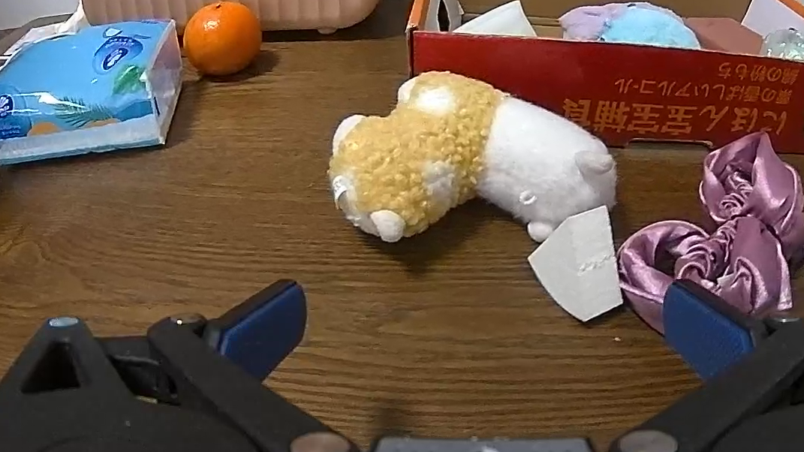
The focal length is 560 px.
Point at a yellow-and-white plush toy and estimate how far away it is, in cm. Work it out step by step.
Pixel: (458, 140)
Endpoints: (332, 156), (611, 156)
Span in the image = 611 - 332 = 279 px
Actual span ≈ 12.3 cm
Distance = focal length * actual span / span in the image = 560 * 12.3 / 279 = 24.7 cm
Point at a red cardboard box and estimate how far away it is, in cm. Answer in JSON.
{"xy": [629, 93], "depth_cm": 32.2}
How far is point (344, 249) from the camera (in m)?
0.255
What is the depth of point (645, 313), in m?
0.218
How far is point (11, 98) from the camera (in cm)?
26.0
